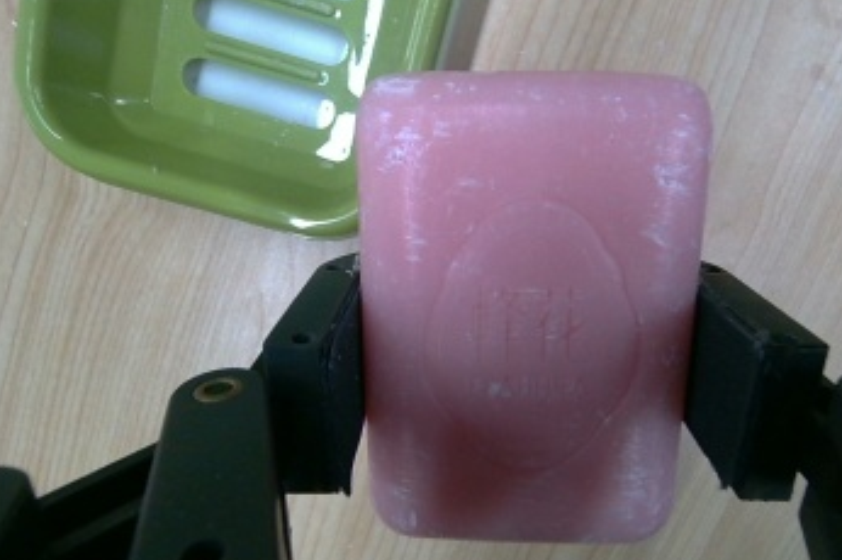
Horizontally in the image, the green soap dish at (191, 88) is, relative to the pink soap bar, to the left.
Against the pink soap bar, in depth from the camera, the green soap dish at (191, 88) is farther.
